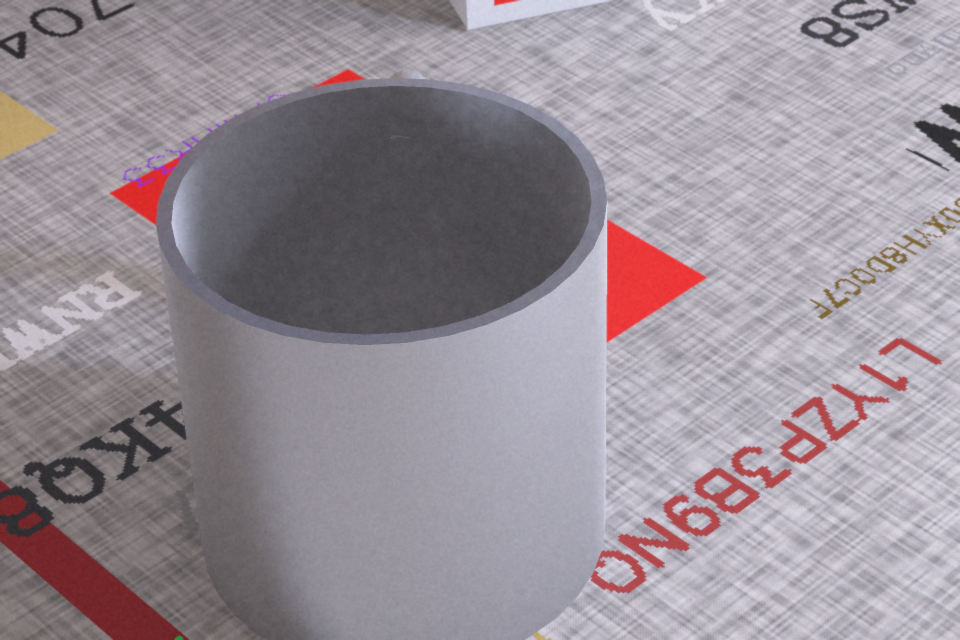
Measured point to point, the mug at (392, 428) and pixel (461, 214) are 83 millimeters apart.
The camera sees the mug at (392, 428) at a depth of 436 millimeters.
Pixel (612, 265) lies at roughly 580 millimeters from the camera.
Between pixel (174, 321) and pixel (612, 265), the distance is 155 millimeters.
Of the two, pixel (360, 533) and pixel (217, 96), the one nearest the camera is pixel (360, 533).
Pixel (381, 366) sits 427 millimeters from the camera.
